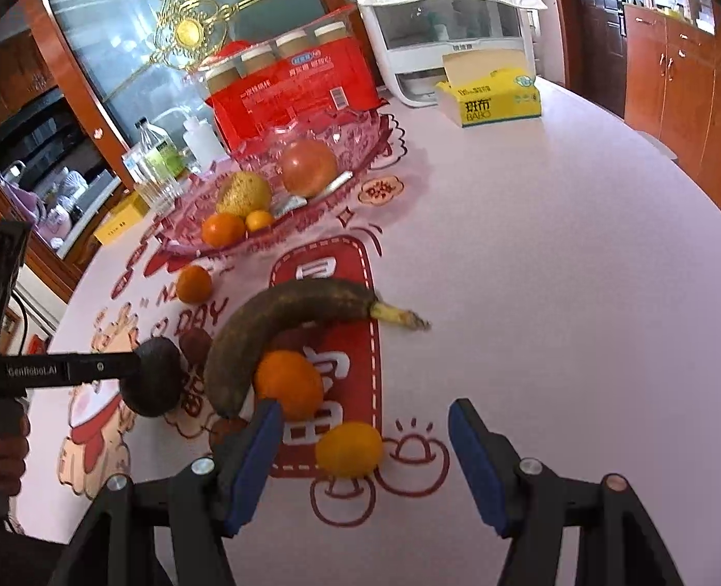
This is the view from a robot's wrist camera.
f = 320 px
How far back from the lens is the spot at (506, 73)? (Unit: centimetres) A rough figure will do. 34
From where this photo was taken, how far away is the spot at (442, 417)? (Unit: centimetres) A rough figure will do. 17
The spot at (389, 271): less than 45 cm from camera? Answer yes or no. yes
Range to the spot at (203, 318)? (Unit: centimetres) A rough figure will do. 29
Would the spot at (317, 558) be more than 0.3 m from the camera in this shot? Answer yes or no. no
